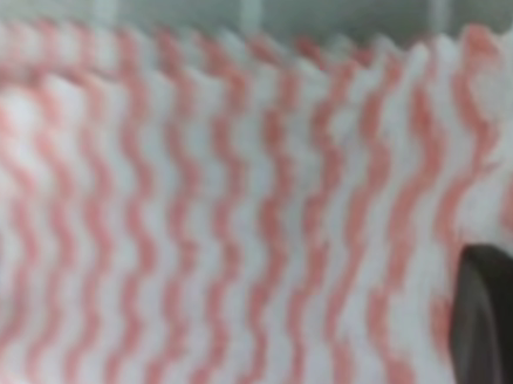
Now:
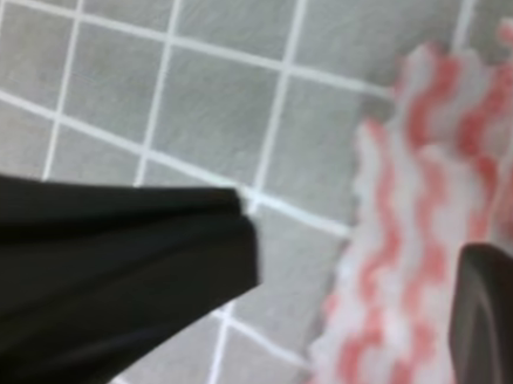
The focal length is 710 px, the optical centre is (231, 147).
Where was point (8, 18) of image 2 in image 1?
out of view
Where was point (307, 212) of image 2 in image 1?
out of view
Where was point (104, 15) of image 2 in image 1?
out of view
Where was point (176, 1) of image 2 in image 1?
out of view
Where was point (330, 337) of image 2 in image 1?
out of view
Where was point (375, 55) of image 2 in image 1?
out of view
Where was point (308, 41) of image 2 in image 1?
out of view
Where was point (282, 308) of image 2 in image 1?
out of view
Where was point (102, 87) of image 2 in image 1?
out of view
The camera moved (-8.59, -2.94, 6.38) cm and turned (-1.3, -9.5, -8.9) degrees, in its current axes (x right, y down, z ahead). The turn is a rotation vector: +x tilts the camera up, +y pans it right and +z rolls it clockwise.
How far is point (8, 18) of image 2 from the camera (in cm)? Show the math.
Same point in image 1: out of view, so can't triangulate
Estimated depth ≈ 28.9 cm
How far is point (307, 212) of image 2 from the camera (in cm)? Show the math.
Same point in image 1: out of view, so can't triangulate
Estimated depth ≈ 20.1 cm
